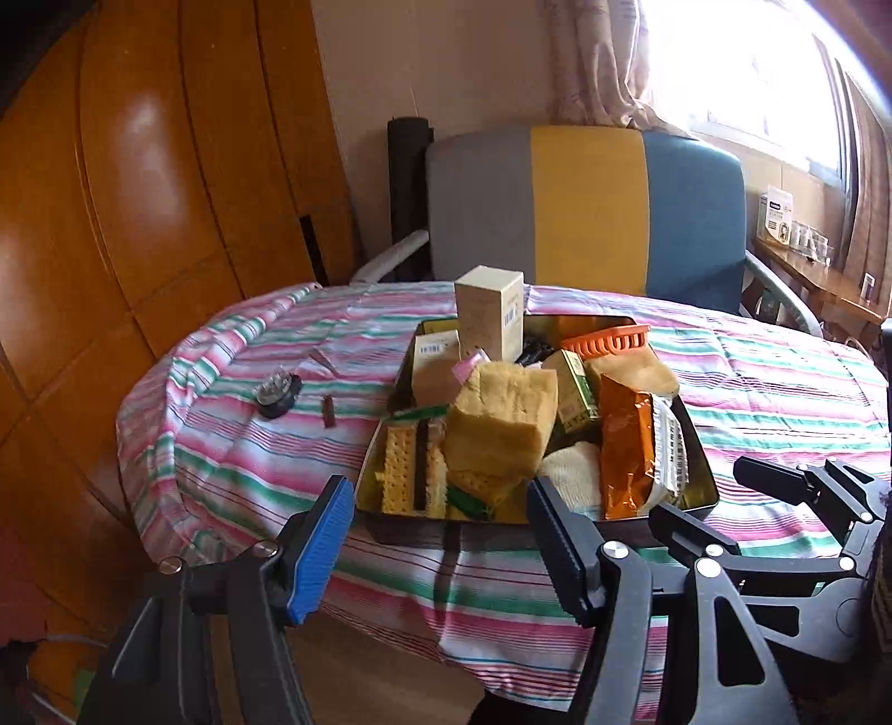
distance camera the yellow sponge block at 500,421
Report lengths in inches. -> around 9 inches
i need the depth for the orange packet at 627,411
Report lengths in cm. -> around 22 centimeters
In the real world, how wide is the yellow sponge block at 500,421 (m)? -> around 0.07 meters
